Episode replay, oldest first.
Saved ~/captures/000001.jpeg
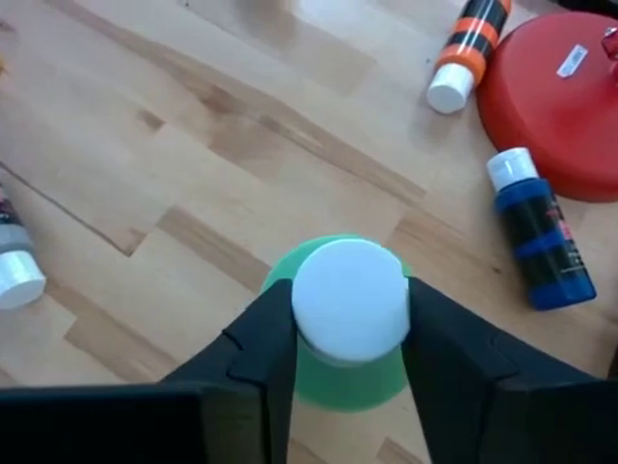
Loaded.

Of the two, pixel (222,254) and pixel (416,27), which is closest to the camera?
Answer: pixel (222,254)
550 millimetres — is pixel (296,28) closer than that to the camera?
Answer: yes
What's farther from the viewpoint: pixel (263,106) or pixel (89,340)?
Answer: pixel (263,106)
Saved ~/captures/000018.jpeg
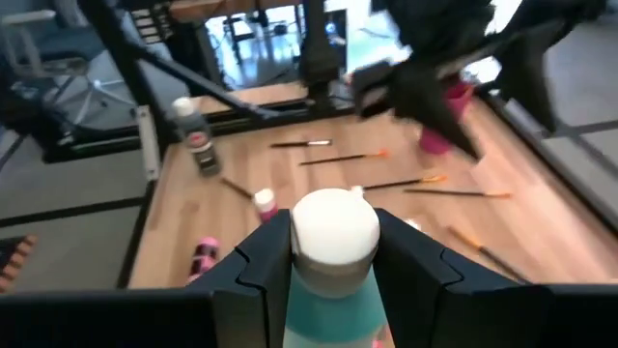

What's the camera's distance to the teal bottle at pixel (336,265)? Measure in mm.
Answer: 84
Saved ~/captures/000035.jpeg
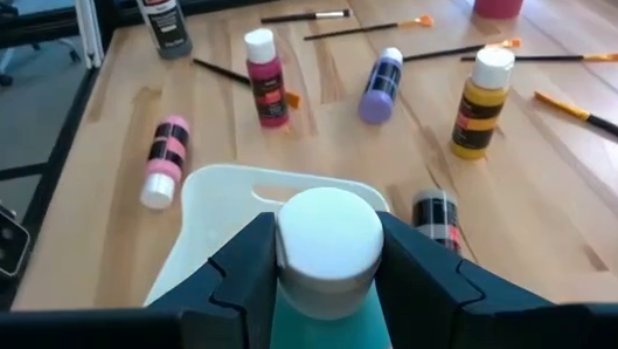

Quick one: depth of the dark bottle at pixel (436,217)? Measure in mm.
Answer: 280
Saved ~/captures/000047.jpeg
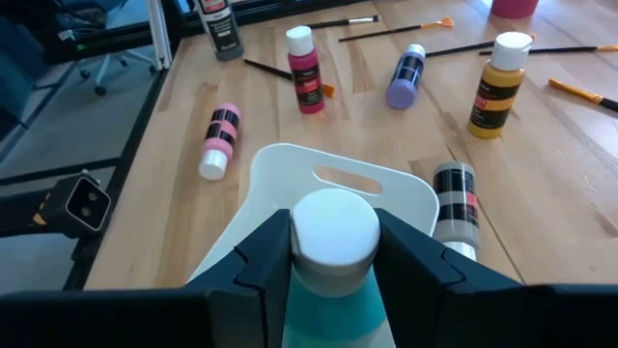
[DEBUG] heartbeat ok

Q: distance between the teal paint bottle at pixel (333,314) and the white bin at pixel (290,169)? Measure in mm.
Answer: 166
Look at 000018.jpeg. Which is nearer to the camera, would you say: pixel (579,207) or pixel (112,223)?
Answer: pixel (579,207)
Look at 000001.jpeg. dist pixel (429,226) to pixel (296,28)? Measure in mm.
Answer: 182
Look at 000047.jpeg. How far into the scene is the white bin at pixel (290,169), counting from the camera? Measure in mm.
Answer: 258
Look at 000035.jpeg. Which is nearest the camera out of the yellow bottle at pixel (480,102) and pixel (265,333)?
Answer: pixel (265,333)
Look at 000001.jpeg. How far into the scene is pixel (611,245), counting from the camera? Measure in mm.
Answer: 268
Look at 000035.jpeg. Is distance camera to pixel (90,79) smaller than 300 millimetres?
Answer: no
